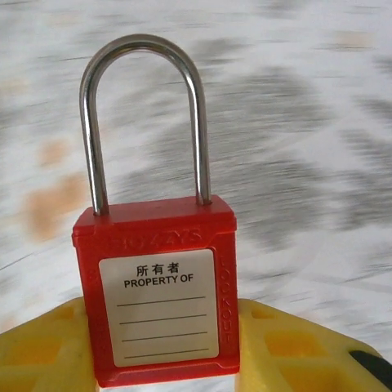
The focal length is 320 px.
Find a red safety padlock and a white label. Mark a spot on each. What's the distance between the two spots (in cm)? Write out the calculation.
Red safety padlock: at (156, 285), depth ~ 7.9 cm
White label: at (158, 306), depth ~ 8.0 cm
Offset in the image plane ~ 0.6 cm
Depth offset = 8.0 - 7.9 = 0.1 cm
Straight-line distance = sqrt(offset in the image plane**2 + depth offset**2) = sqrt(0.6**2 + 0.1**2) = 0.6 cm
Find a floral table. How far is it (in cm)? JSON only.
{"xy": [322, 122], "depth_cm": 17.3}
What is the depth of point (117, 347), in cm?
8.3
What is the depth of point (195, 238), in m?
0.076
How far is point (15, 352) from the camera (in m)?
0.068
